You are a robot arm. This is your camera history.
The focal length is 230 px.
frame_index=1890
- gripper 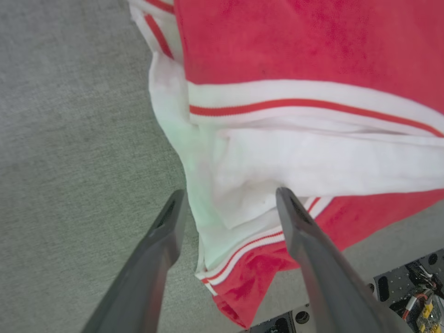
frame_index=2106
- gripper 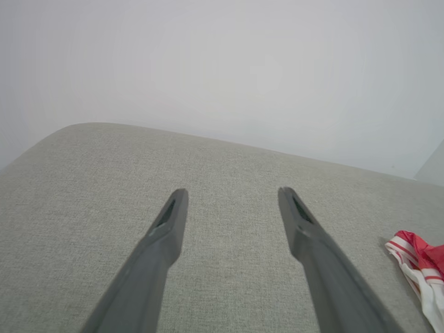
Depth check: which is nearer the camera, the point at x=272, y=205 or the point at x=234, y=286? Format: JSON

{"result": "point at x=234, y=286"}

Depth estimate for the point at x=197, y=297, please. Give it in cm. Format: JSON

{"result_cm": 20.2}

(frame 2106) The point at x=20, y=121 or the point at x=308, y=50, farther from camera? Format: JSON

{"result": "point at x=20, y=121"}

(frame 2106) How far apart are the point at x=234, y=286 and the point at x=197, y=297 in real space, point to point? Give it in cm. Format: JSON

{"result_cm": 3.5}

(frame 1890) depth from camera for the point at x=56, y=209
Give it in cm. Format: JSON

{"result_cm": 11.9}

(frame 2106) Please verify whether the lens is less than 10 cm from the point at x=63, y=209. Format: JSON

{"result": false}

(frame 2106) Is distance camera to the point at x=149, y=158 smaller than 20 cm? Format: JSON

{"result": false}

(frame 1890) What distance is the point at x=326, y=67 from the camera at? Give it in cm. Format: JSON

{"result_cm": 11.0}

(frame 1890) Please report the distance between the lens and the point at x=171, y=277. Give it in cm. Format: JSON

{"result_cm": 13.9}

